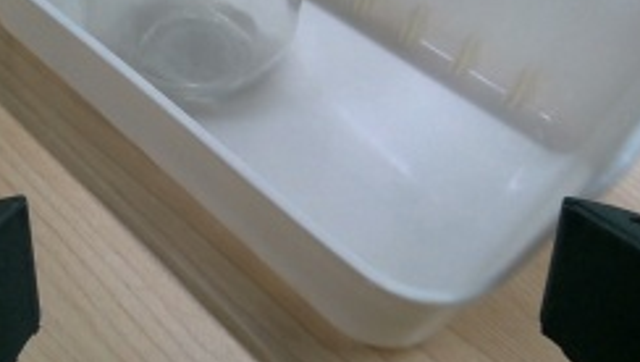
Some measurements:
**Question:** Using depth, how far is the jar at column 187, row 6 from the surface at column 266, row 90?
**Answer:** 64 mm.

**Question:** Estimate the camera's range to the jar at column 187, row 6.
**Answer:** 169 mm.

**Question:** From where this photo was taken, how far away is the surface at column 444, row 11?
**Answer:** 239 mm.

**Question:** How much distance separates the camera from the surface at column 447, row 106?
**Answer:** 239 mm.

**Question:** Could you estimate how far the surface at column 365, row 171 is from the camera?
**Answer:** 212 mm.

**Question:** Estimate, in the real 3D scene, the distance from the surface at column 625, row 331 to the surface at column 365, row 171.
**Answer:** 133 mm.

**Question:** Is the surface at column 45, row 153 in excess of 290 mm from the lens? (yes/no)
**Answer:** No.

